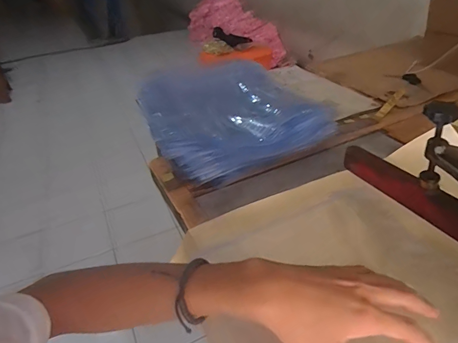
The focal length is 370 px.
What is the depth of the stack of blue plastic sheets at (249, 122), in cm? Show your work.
Opposite edges: (173, 168), (328, 106)
Actual size ≈ 32.6 cm
Size in the image = sqrt((328 - 173)^2 + (168 - 106)^2) = 167 px
Depth = focal length * actual size / size in the image = 370 * 32.6 / 167 = 72.2 cm
